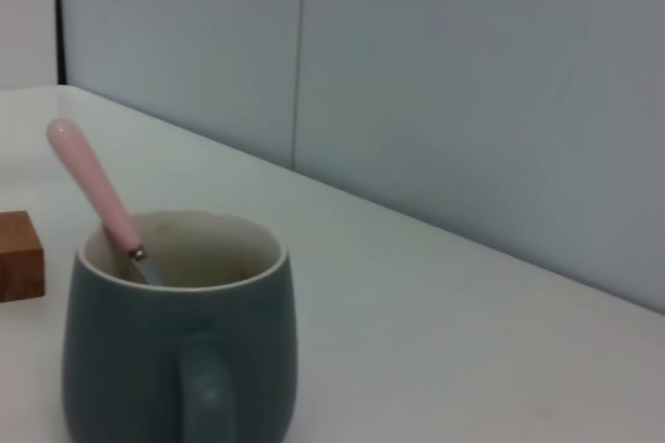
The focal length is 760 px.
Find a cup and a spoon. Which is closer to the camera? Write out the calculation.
Cup: pixel (178, 348), depth ≈ 24.9 cm
Spoon: pixel (94, 182), depth ≈ 29.6 cm
Compare the depths: 24.9 < 29.6
Answer: cup
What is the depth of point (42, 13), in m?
0.89
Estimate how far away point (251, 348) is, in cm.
26.0
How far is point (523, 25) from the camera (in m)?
0.48
